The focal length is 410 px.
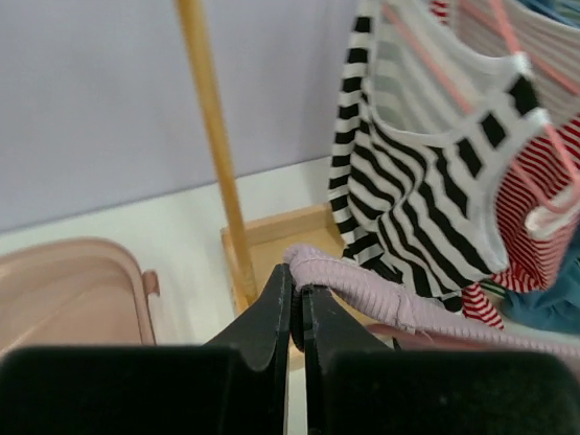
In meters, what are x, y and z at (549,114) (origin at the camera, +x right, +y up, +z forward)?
(0.253, 0.101, 0.387)

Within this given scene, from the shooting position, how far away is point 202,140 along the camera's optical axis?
28.18 inches

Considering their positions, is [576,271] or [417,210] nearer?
[417,210]

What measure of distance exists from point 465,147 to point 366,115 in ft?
0.659

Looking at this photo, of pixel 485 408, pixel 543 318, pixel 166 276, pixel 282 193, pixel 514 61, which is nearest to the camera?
pixel 485 408

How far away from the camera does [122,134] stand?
66.0cm

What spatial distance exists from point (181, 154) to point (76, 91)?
0.189 meters

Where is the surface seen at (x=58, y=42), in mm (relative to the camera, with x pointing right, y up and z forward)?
(-297, 224, 534)

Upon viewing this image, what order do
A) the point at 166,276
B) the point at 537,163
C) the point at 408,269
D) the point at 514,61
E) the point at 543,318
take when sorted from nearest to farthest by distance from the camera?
the point at 514,61, the point at 537,163, the point at 408,269, the point at 543,318, the point at 166,276

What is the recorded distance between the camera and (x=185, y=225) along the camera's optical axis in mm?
734

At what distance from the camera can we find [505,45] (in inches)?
16.20

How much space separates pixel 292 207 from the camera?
75.0cm

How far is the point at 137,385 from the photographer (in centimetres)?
3.3

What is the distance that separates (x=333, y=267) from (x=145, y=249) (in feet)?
2.069

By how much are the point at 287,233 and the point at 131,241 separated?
27.4cm

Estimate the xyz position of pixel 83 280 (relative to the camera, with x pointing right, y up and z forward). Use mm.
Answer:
(-306, -94, 609)

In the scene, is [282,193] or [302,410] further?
[282,193]

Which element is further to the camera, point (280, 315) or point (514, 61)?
point (514, 61)

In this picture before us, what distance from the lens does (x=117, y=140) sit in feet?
2.184

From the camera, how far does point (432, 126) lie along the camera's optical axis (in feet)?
1.364

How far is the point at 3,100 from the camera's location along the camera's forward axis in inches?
22.42

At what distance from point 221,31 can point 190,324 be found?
426 mm

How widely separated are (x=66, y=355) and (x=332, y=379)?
0.084ft
